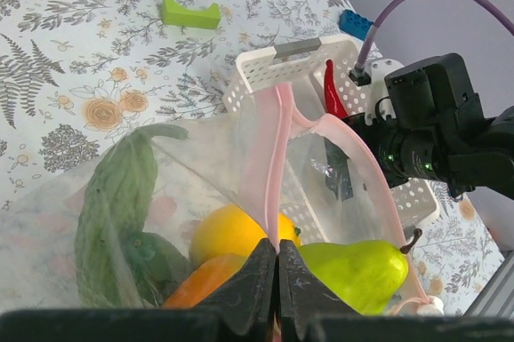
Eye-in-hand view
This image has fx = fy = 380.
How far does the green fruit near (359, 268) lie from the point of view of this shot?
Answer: It's about 21.7cm away.
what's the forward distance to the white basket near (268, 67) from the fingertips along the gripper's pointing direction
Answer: Still 38.1cm.
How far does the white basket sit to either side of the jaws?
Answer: 1.7cm left, roughly.
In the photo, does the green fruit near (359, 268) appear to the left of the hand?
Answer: No.
